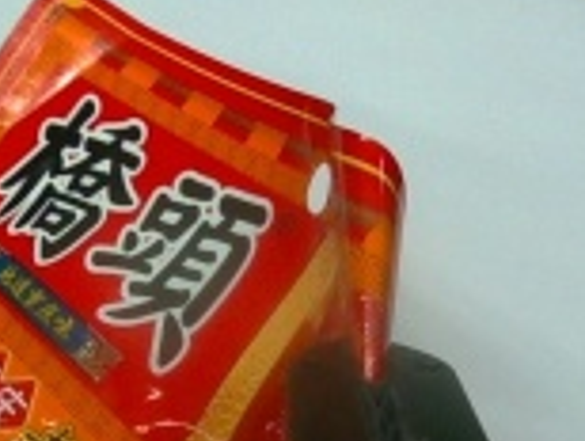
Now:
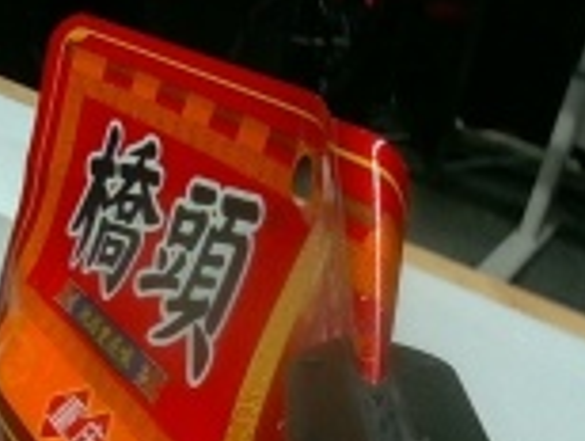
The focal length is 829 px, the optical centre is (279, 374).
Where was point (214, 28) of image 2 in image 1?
out of view
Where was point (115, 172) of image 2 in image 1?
moved
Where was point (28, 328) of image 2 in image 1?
moved
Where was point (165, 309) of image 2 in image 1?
moved
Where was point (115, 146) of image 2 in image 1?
moved
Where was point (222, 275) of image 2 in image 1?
moved
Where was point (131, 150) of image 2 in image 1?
moved
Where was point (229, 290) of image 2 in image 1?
moved
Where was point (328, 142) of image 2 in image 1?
moved
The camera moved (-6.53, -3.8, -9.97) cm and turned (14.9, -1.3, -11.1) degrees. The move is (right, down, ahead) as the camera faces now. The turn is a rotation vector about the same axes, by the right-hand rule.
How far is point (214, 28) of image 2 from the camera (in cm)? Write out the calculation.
Same point in image 1: out of view, so can't triangulate
Depth by eye: about 161.1 cm
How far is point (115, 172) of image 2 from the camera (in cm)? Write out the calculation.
Same point in image 1: it moved, so can't triangulate
Depth by eye: about 17.0 cm
